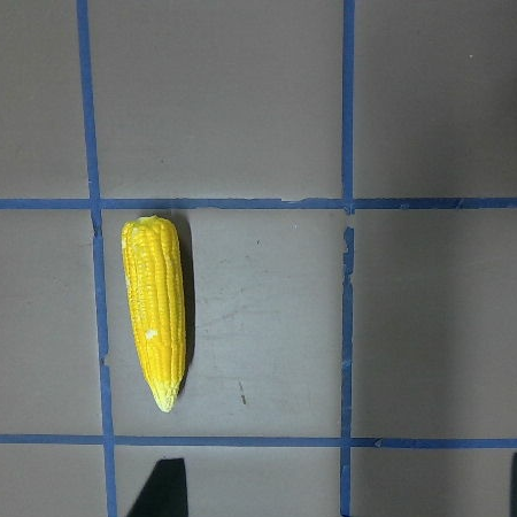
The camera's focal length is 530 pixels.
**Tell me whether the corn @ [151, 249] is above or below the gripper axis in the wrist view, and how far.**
Up: 5 centimetres

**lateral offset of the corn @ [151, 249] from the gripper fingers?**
Left: 15 centimetres

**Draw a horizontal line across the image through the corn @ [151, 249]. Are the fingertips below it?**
Yes

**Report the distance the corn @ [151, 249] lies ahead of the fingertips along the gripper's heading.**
31 centimetres

